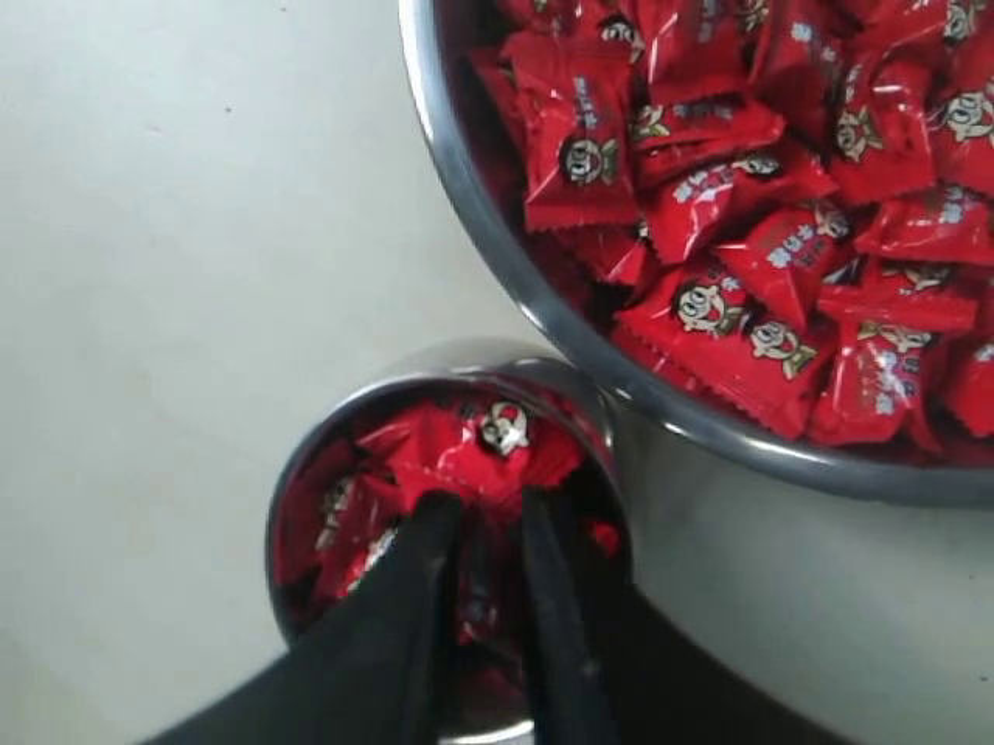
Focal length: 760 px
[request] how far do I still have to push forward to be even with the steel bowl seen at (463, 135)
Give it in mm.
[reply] 78 mm
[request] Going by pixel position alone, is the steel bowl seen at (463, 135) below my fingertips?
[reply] No
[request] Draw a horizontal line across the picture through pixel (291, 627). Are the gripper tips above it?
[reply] Yes
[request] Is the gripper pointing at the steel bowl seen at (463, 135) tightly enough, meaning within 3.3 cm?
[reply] No
